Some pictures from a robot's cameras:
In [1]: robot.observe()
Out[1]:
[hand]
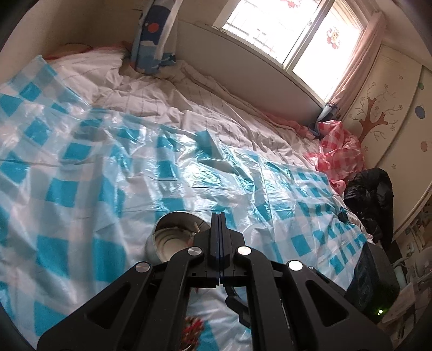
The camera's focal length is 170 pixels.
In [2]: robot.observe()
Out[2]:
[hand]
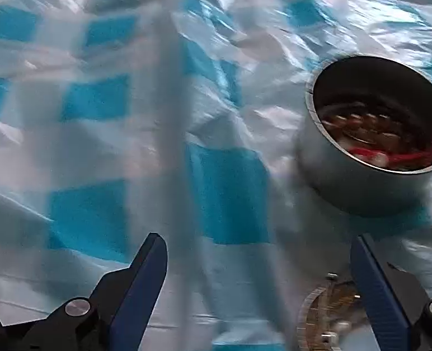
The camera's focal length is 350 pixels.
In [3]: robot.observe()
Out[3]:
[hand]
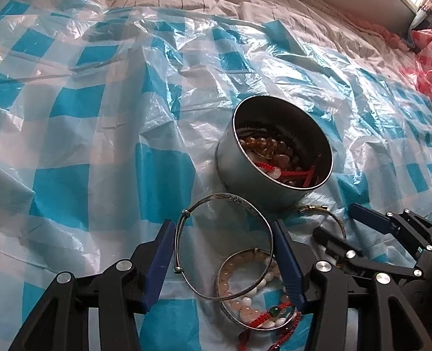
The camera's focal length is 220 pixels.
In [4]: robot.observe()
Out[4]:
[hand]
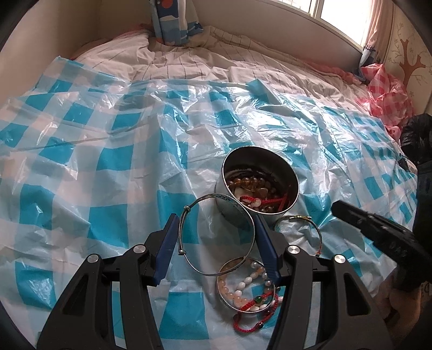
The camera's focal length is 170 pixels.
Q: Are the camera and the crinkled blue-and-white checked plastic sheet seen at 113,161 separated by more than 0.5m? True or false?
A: False.
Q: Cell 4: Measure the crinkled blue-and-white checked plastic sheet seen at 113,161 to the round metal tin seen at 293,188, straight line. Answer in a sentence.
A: The crinkled blue-and-white checked plastic sheet seen at 113,161 and the round metal tin seen at 293,188 are 0.255m apart.
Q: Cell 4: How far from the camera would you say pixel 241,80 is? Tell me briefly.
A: The camera is separated from pixel 241,80 by 0.464m.
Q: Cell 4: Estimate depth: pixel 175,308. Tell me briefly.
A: From the lens, pixel 175,308 is about 0.120m away.
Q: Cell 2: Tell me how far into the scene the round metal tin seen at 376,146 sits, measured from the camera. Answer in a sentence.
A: The picture puts the round metal tin seen at 376,146 at a depth of 0.205m.
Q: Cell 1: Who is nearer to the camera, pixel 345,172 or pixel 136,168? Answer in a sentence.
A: Comparing how far pixel 345,172 and pixel 136,168 are from the camera, the nearer is pixel 136,168.
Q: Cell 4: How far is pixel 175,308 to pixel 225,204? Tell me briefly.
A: Pixel 175,308 and pixel 225,204 sit about 0.129m from each other.
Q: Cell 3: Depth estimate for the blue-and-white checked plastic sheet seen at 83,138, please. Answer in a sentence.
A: The distance from the camera to the blue-and-white checked plastic sheet seen at 83,138 is 0.164m.
